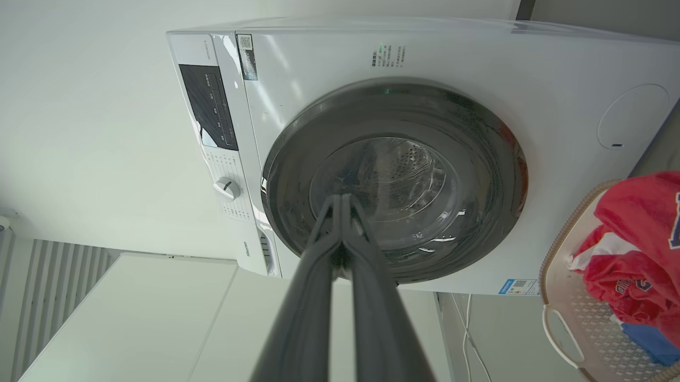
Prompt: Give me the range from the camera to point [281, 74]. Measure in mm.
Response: Measured from the camera, point [281, 74] is 406 mm away.

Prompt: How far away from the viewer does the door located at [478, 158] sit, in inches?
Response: The distance from the camera to the door located at [478, 158] is 16.7 in.

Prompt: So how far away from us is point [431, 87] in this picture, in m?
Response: The depth of point [431, 87] is 0.353 m.

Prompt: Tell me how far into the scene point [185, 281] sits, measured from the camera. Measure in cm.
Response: Seen from the camera, point [185, 281] lies at a depth of 147.0 cm.

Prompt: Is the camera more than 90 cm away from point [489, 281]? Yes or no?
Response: No

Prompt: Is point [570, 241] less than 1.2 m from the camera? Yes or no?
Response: Yes

